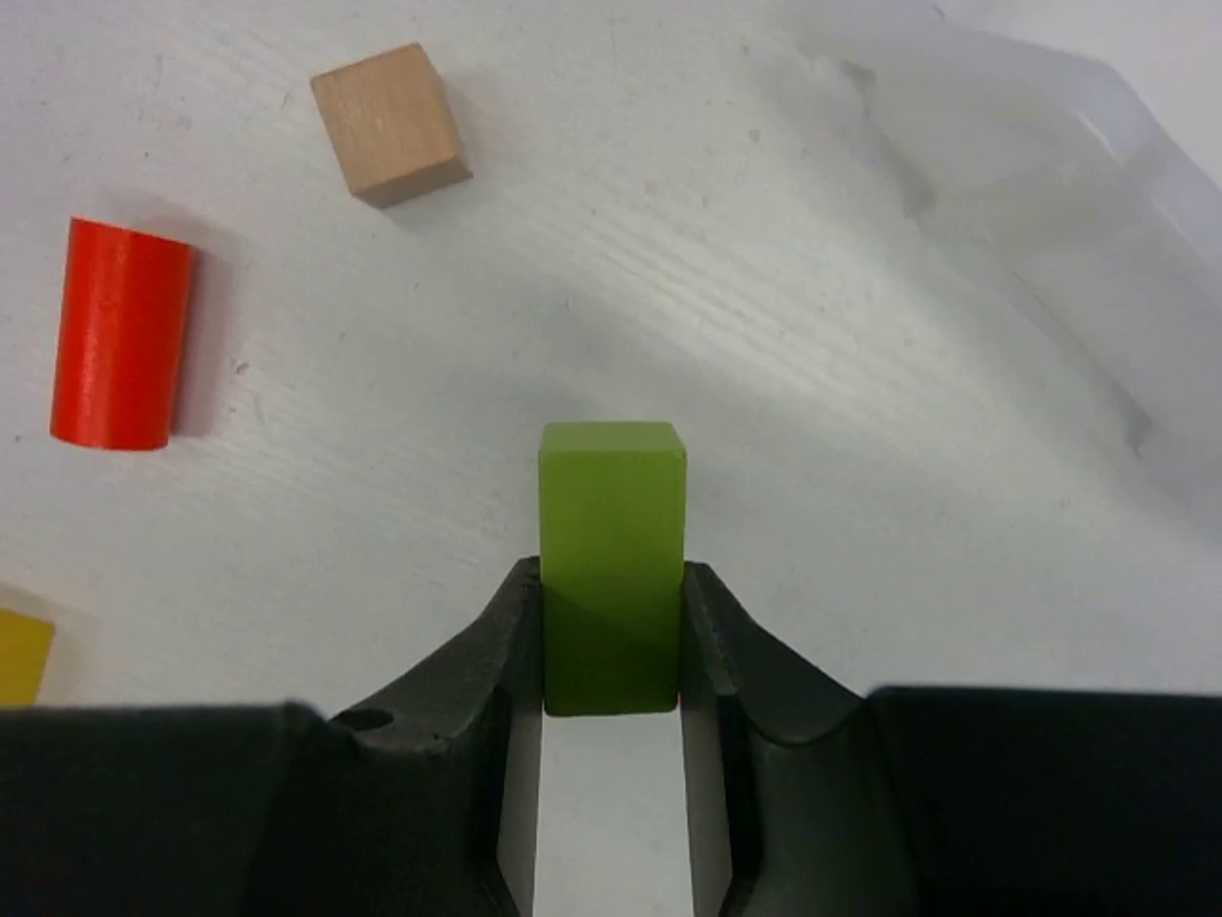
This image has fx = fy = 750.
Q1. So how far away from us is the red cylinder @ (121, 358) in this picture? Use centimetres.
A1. 16.5 centimetres

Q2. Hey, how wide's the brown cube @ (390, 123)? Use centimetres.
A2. 2.5 centimetres

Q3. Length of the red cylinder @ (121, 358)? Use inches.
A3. 1.9 inches

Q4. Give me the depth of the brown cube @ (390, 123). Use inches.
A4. 6.1 inches

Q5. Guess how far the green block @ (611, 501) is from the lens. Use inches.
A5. 4.7 inches

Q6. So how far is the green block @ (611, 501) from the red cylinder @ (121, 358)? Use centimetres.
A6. 12.2 centimetres

